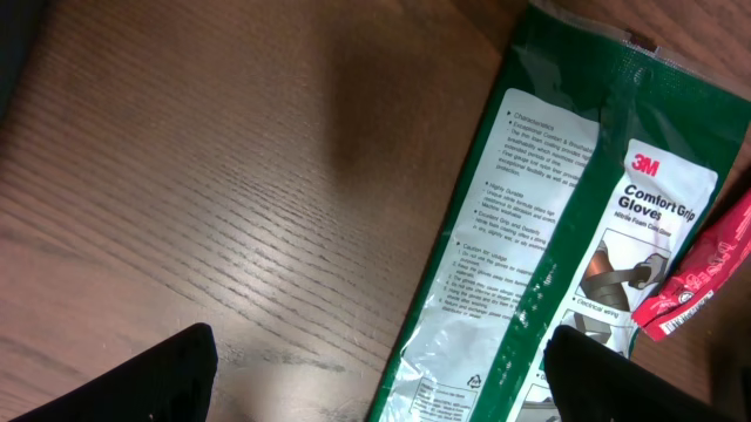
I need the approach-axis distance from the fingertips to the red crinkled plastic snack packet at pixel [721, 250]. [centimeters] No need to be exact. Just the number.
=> 10
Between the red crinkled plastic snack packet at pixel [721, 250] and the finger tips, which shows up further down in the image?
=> The finger tips
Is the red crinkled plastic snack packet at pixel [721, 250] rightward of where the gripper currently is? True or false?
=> True
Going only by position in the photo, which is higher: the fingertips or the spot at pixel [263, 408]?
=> The fingertips
